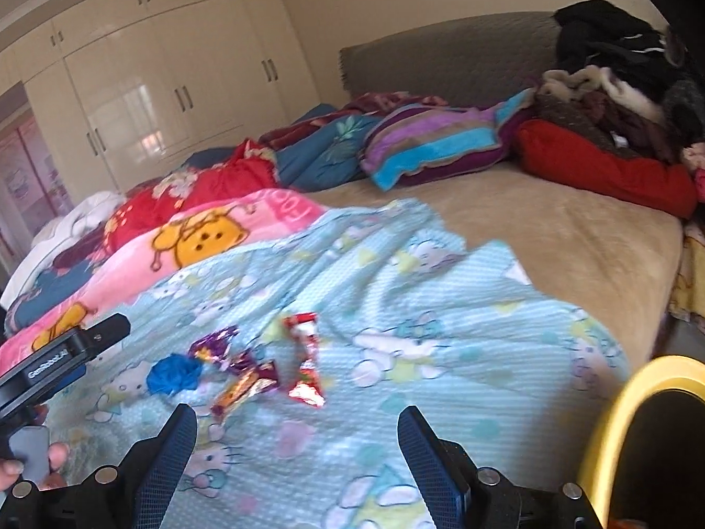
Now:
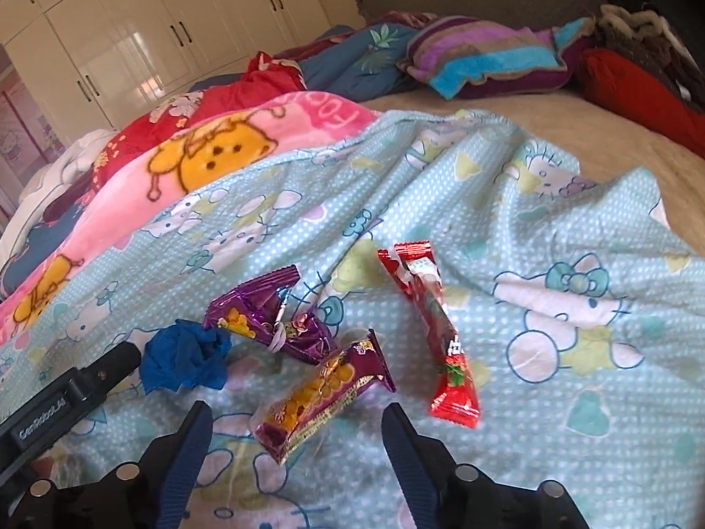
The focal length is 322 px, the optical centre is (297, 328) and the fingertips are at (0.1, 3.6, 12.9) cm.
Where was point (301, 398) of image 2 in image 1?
[231, 389]
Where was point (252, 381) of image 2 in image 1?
[211, 386]
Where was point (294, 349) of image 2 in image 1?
[234, 369]
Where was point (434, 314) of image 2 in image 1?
[303, 351]
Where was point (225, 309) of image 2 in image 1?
[199, 347]
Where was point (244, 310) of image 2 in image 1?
[209, 347]
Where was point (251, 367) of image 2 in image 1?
[211, 379]
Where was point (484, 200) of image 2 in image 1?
[368, 282]
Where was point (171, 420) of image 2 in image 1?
[165, 409]
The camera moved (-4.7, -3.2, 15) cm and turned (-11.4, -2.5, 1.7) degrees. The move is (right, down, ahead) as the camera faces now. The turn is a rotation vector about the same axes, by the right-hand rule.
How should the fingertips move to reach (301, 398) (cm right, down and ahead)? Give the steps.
Same point in image 1: (231, 389)
Lens distortion: small
Corrected for the turn = (231, 389) rotated by (11.4, 2.5, -1.7) degrees = (247, 326)
Disparity in y = 326 - 398 = -72 px
Pixels from centre = 326 - 328 = -2 px
Depth = (focal length * move down - pixels from centre * move ahead) / disparity = (322 * (-3.2) - (-2) * 15) / (-72) = (-1030.4 - (-30)) / (-72) = -1000.4 / (-72) = 13.9 cm
Right of the camera = (x - centre x) * depth / focal length = (301 - 297) * 13.9 / 322 = 0.2 cm
Down from the camera = (y - centre y) * depth / focal length = (398 - 328) * 13.9 / 322 = 3.0 cm
Offset = (right, down, depth) - fingertips = (0.2, 3.0, 13.9) - (0.1, 3.6, 12.9) = (0.1, -0.6, 1.0) cm
Would closing now pinch that exact spot? maybe
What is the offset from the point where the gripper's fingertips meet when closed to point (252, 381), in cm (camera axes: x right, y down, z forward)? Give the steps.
Same point in image 1: (211, 386)
Lens distortion: small
Corrected for the turn = (211, 386) rotated by (11.4, 2.5, -1.7) degrees = (228, 323)
Disparity in y = 323 - 381 = -58 px
Pixels from centre = 323 - 328 = -5 px
Depth = (focal length * move down - pixels from centre * move ahead) / disparity = (322 * (-3.2) - (-5) * 15) / (-58) = (-1030.4 - (-75)) / (-58) = -955.4 / (-58) = 16.5 cm
Right of the camera = (x - centre x) * depth / focal length = (252 - 297) * 16.5 / 322 = -2.3 cm
Down from the camera = (y - centre y) * depth / focal length = (381 - 328) * 16.5 / 322 = 2.7 cm
Offset = (right, down, depth) - fingertips = (-2.3, 2.7, 16.5) - (0.1, 3.6, 12.9) = (-2.4, -0.9, 3.6) cm
Would closing now pinch that exact spot? no
